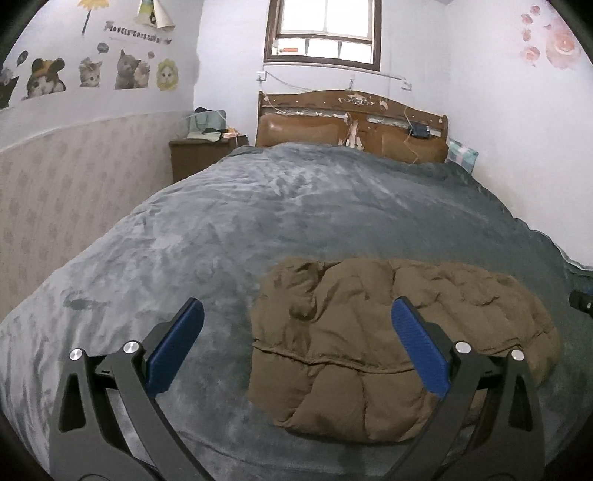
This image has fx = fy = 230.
[request] How far away from the viewer does the spot at pixel <348, 185> sit? No need to be exact. Tell me briefly.
[reply] Estimated at 1.1 m.
[request] Looking at this photo, what's the depth of the spot at pixel <229, 57>? No need to be exact. Tell me briefly.
[reply] Close to 1.8 m.
[request] Find the real distance, not the image one, between the spot at pixel <348, 185> and the spot at pixel <120, 194>. No need to be exact. Answer in a sentence.
[reply] They're about 1.5 m apart.
[request] Would you say the spot at pixel <204, 141> sits under 3.8 m away from the camera?
[reply] Yes.
[request] How far from the spot at pixel <204, 141> is the spot at pixel <305, 246>? No need to be exact. Answer in a sentence.
[reply] The distance is about 1.7 m.
[request] How far do you reckon the spot at pixel <229, 57> is from the spot at pixel <339, 362>? No need to be exact. Tell me briefly.
[reply] About 2.7 m, straight-line.
[request] Work out how far the spot at pixel <339, 362> is from the camera's viewpoint. No need to be exact. Tell me briefly.
[reply] About 0.2 m from the camera.
